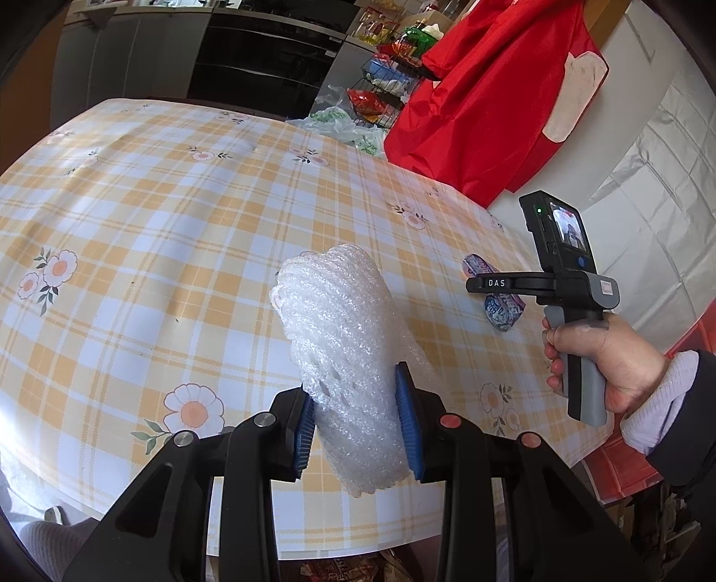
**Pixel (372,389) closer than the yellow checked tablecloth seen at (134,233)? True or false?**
True

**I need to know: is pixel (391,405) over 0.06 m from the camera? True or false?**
True

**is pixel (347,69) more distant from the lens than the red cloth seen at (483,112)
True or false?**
True

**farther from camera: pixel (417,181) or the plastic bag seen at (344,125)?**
The plastic bag seen at (344,125) sits farther back.

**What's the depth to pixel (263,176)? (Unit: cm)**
Roughly 30.3 cm.

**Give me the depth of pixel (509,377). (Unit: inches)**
Roughly 11.1 in.

